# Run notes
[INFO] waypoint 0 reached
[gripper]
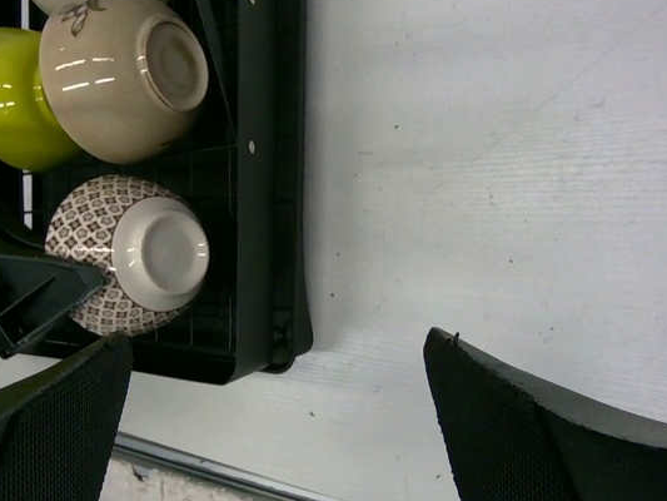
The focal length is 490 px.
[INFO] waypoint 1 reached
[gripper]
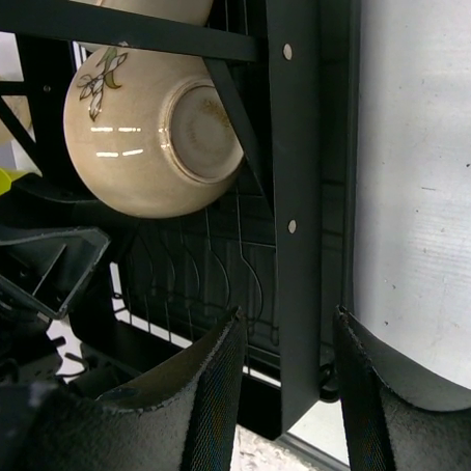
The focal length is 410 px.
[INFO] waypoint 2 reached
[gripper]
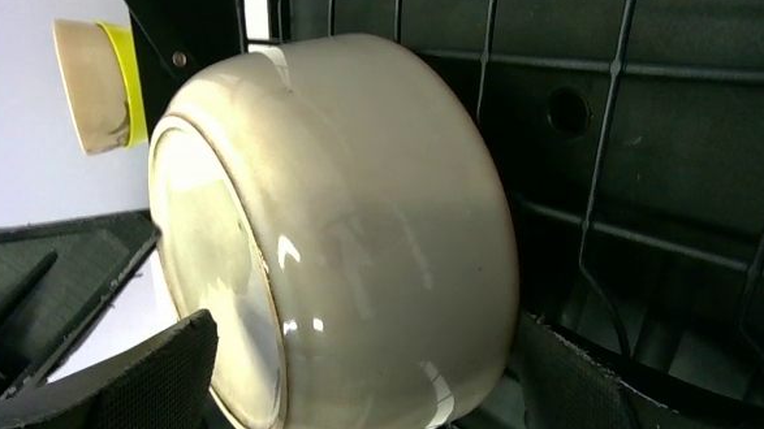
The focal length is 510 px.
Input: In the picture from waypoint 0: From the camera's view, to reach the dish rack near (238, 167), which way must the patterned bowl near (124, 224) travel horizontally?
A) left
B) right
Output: B)
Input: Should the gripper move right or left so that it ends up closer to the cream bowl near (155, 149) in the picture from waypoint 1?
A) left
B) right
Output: A)
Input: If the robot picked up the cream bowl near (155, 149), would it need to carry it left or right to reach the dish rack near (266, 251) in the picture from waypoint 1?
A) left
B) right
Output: B)
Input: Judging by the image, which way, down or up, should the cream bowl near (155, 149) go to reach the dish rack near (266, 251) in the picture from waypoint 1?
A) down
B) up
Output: A)
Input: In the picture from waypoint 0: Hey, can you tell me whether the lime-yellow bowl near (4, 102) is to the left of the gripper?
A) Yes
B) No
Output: A)
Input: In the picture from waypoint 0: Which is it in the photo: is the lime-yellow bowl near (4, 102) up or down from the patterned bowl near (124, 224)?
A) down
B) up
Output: B)
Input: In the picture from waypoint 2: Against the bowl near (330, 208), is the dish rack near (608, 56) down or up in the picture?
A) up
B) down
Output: A)
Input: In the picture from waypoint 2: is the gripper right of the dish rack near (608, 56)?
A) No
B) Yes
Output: A)
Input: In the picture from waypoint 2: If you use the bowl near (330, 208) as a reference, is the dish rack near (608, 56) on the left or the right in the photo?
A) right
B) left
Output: A)
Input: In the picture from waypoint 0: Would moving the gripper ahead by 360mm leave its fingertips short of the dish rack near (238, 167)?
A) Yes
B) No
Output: B)
